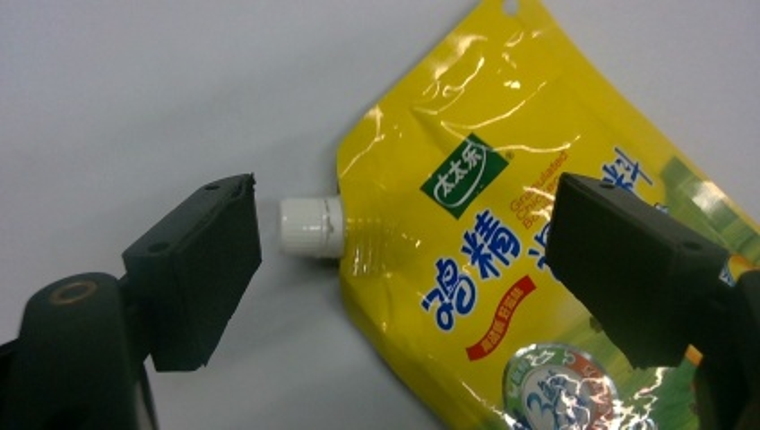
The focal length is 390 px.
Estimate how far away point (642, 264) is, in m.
0.075
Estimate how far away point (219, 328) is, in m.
0.081
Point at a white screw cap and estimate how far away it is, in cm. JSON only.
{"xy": [309, 215], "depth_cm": 13.0}
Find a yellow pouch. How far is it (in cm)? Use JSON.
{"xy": [502, 115], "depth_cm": 15.4}
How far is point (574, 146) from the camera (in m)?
0.154
